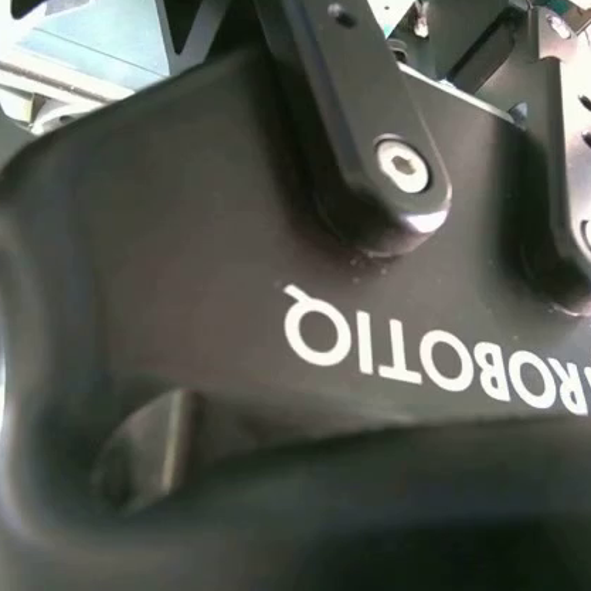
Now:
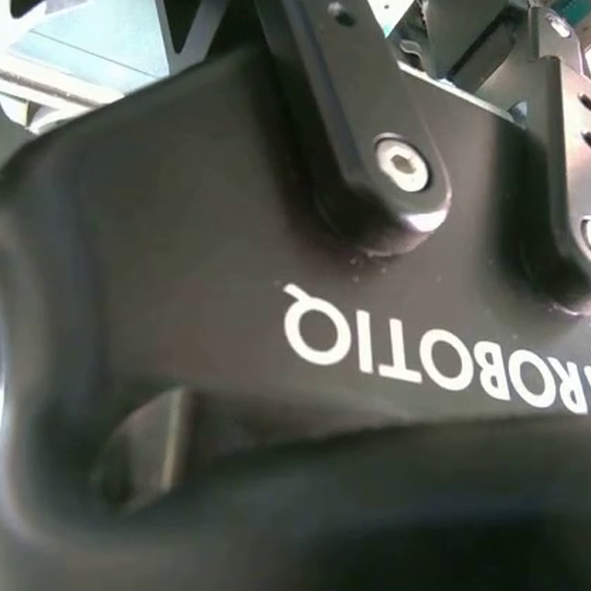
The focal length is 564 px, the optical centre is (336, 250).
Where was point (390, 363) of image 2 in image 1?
moved
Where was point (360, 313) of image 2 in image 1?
moved
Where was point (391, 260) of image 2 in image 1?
moved
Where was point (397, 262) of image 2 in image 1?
moved
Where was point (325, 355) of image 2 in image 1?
moved
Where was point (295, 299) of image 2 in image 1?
moved
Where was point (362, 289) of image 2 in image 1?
moved
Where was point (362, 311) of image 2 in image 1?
moved
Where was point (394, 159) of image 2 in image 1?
moved
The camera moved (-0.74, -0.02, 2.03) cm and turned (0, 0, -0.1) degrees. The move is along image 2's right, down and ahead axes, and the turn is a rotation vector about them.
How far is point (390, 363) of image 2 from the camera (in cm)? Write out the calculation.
Same point in image 1: it moved, so can't triangulate
Estimated depth: about 7.7 cm
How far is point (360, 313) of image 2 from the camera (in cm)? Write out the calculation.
Same point in image 1: it moved, so can't triangulate
Estimated depth: about 7.9 cm
